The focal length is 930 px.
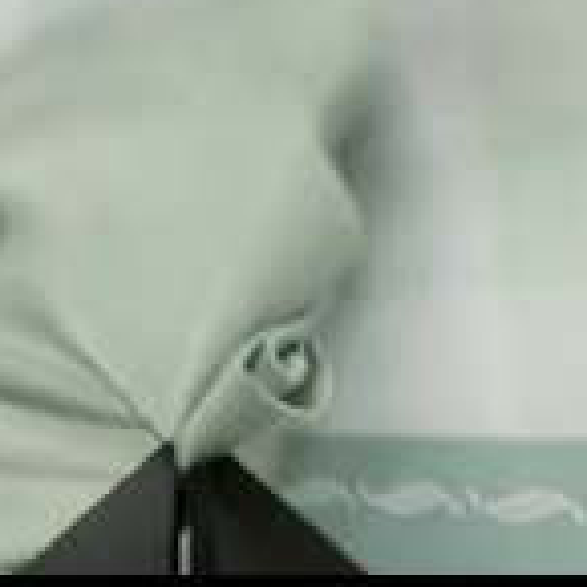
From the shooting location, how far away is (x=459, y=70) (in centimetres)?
23.5

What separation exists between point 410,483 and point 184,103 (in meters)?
0.13

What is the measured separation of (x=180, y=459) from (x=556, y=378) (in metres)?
0.11

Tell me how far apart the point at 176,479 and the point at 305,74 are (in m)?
0.13

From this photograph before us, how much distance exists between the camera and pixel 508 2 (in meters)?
0.22

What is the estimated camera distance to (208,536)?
0.16 meters

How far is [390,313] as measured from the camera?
0.877ft

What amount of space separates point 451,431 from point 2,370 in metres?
0.14

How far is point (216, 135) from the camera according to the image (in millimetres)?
265

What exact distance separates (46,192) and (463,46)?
0.13 meters

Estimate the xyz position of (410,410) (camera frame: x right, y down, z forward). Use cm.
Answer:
(3.3, 3.4, 27.2)

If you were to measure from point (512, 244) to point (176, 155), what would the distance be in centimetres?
9.7

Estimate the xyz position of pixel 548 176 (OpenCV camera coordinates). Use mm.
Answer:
(61, -28, 234)

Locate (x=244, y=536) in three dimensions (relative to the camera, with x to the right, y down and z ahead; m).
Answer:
(-0.008, 0.038, 0.144)

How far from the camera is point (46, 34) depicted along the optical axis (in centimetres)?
29.9

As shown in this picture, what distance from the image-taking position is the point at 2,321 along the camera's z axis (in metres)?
0.28

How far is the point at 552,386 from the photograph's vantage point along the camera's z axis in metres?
0.25

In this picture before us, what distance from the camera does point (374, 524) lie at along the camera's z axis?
0.28 m
